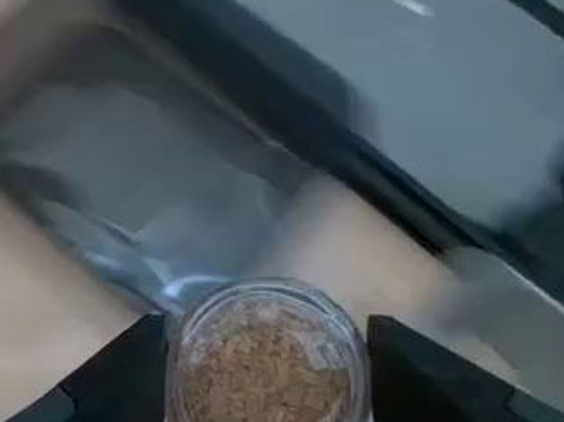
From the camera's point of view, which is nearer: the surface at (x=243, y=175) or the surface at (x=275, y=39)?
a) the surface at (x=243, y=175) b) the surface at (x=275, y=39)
b) the surface at (x=275, y=39)
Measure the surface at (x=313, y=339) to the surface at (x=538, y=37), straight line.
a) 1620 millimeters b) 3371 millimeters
a) 1620 millimeters
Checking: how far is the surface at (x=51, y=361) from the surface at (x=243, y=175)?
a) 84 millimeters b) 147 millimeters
b) 147 millimeters
